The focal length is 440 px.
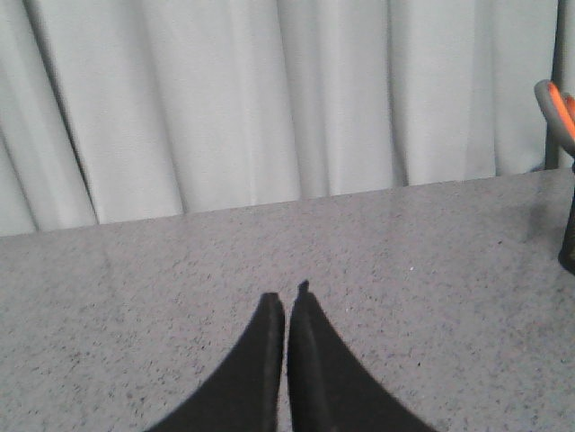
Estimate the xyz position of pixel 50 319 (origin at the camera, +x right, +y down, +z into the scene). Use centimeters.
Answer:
(-21.1, 10.8, 39.7)

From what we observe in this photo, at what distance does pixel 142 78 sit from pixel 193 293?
0.27 meters

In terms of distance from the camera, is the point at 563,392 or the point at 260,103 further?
the point at 260,103

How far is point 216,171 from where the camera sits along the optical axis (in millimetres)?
594

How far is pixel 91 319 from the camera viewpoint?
0.39 metres

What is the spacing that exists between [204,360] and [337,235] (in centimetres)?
22.1

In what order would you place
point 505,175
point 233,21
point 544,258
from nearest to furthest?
point 544,258
point 233,21
point 505,175

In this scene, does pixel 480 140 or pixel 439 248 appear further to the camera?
pixel 480 140

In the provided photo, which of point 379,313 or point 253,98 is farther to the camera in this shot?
point 253,98

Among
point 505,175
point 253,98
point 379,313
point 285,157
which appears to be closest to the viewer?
point 379,313

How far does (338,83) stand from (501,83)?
0.807 ft

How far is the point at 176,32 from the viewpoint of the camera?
529mm

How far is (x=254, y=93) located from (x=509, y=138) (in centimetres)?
38.9

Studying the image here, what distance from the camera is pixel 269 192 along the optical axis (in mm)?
591

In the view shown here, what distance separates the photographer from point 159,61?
539mm

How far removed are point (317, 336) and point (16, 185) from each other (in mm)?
570

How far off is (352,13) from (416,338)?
0.36 m

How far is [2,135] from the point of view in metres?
0.53

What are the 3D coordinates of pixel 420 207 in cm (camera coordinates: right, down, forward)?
(16.6, 1.2, 55.9)

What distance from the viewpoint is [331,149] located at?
595mm

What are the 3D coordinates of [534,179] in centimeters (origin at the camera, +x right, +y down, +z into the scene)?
(33.9, -2.6, 61.7)

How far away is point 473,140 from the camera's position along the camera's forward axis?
1.994 ft

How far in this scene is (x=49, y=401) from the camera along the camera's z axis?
31.2 cm
